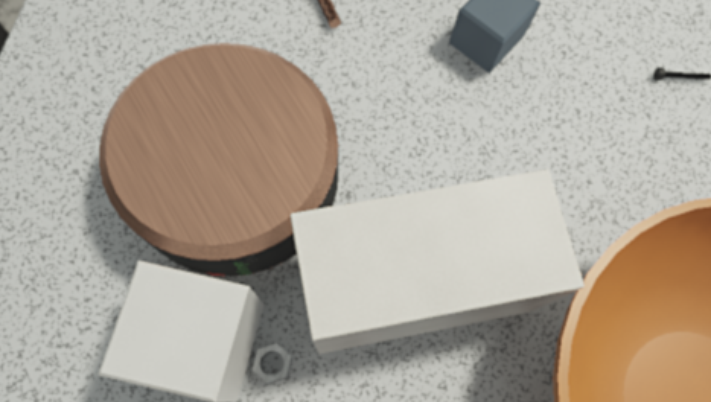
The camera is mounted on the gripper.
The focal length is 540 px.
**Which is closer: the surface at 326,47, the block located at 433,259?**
The block located at 433,259

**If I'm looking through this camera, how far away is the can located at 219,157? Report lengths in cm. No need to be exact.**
19 cm

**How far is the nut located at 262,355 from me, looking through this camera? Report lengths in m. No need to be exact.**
0.20 m

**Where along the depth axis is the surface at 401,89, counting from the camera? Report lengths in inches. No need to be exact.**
10 in

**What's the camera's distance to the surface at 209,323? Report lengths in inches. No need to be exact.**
7 in

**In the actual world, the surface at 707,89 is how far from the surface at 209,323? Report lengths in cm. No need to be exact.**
24 cm

